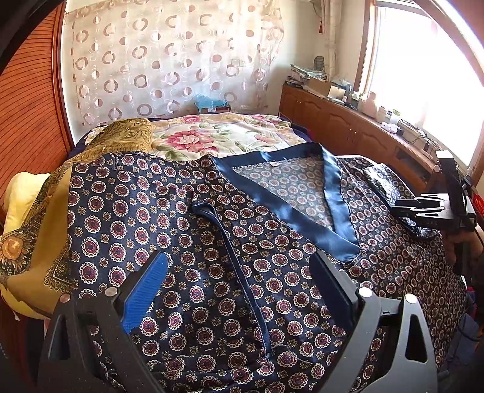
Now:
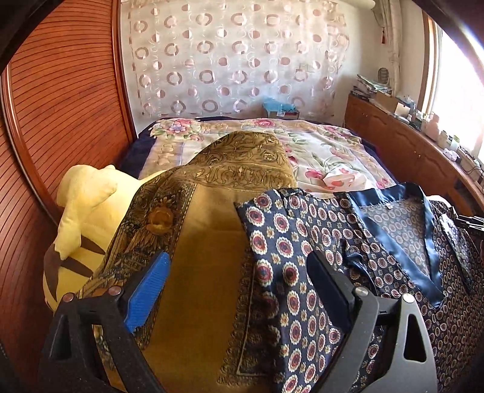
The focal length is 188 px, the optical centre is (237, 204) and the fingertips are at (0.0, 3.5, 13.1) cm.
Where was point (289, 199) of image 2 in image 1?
[122, 158]
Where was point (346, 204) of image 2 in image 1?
[206, 164]
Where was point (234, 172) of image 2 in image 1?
[99, 150]
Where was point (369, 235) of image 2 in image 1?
[233, 188]
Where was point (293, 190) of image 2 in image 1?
[130, 152]
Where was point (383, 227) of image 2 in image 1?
[259, 182]
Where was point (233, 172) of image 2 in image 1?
[99, 150]
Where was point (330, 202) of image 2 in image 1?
[187, 163]
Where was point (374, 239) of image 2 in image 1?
[238, 192]
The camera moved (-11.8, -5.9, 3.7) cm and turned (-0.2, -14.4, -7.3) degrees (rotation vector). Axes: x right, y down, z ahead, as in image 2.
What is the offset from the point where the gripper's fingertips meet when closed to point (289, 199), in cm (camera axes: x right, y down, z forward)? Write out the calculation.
Match in image 1: (122, 158)
Lens distortion: too large to triangulate
Depth ≈ 16.2 cm
Right of the camera = (x − centre x) × depth / focal length = (289 − 237) × 16.2 / 188 = 4.5 cm
Down from the camera = (y − centre y) × depth / focal length = (199 − 204) × 16.2 / 188 = -0.4 cm
Offset = (right, down, depth) − fingertips = (4.5, -0.4, 16.2) − (0.0, 3.5, 13.1) = (4.5, -3.9, 3.1) cm
Between the fingers? no
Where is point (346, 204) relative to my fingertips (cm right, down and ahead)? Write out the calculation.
Match in image 1: (206, 164)
Lens distortion: too large to triangulate
Depth ≈ 22.7 cm
Right of the camera ≈ 14.9 cm
Down from the camera ≈ 0.1 cm
Offset = (right, down, depth) − fingertips = (14.9, 0.1, 22.7) − (0.0, 3.5, 13.1) = (14.9, -3.4, 9.6) cm
Between the fingers? no
